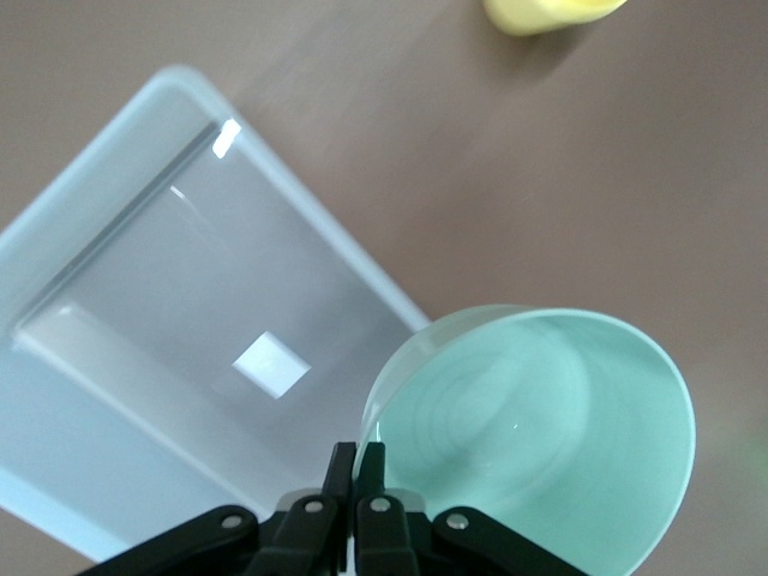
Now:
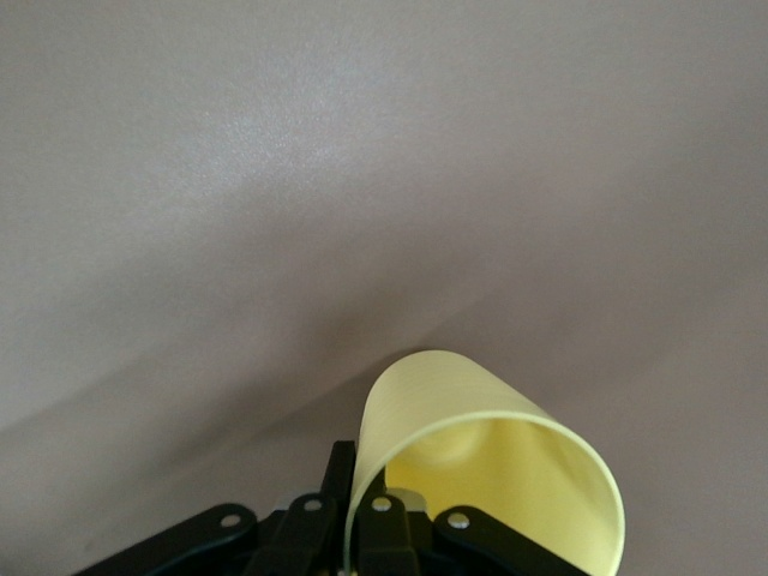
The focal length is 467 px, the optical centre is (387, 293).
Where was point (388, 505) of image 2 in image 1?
on the gripper
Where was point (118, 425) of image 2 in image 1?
[326, 42]
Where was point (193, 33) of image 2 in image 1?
out of view
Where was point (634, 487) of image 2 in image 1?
[680, 50]
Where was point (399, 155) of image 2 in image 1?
out of view
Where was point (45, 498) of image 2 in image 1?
[291, 103]
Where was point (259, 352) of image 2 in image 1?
out of view
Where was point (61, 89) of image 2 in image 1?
out of view
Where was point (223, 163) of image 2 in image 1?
out of view
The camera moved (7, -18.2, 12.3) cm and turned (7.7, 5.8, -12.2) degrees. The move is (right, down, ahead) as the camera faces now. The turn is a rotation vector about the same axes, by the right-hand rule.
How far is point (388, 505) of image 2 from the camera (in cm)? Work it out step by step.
In image 1: it moves with the camera, so can't triangulate
Depth ~ 11.8 cm
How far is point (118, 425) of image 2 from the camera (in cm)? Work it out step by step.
In image 1: (326, 42)
Lens distortion: small
Without the rotation = (326, 42) rotated by (-7.7, -5.8, 12.2) degrees = (328, 103)
Parallax in y = 103 - 425 = -322 px
Pixels from centre = 103 - 293 = -190 px
Depth = (focal length * move down - pixels from centre * move ahead) / parallax = (467 * (-18.2) - (-190) * 12.3) / (-322) = (-8499.4 - (-2337)) / (-322) = -6162.4 / (-322) = 19.1 cm
